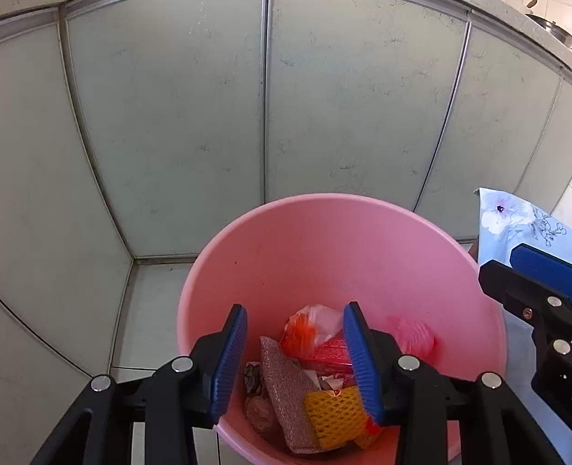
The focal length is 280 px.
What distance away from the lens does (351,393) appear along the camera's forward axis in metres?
0.23

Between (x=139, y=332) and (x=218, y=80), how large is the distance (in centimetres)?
58.0

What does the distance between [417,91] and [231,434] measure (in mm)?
599

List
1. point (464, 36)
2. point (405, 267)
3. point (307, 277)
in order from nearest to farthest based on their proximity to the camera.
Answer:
1. point (405, 267)
2. point (307, 277)
3. point (464, 36)

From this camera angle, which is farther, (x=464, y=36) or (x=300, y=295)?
(x=464, y=36)

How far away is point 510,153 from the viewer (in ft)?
1.92

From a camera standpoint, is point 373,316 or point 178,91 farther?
point 178,91

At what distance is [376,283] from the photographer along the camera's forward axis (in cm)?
28.0

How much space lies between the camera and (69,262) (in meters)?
0.42

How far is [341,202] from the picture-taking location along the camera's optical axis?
244 mm

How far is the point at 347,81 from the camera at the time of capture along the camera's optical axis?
459 millimetres

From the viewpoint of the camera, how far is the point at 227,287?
213 millimetres

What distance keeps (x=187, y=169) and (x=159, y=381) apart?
542 millimetres

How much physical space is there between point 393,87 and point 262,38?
0.26m

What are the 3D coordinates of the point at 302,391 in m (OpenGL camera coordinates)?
(0.015, -0.155, -0.248)

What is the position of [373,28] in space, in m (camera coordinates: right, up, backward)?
(0.147, 0.357, -0.386)

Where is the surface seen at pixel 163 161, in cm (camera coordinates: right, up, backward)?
(-25.0, 14.4, -53.0)

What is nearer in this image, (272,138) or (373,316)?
(373,316)

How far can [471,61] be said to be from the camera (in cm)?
41.9

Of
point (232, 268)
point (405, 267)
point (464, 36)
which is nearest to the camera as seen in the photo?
point (232, 268)

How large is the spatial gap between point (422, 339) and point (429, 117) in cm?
48.3

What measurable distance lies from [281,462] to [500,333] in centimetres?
16.0

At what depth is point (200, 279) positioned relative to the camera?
0.18 metres
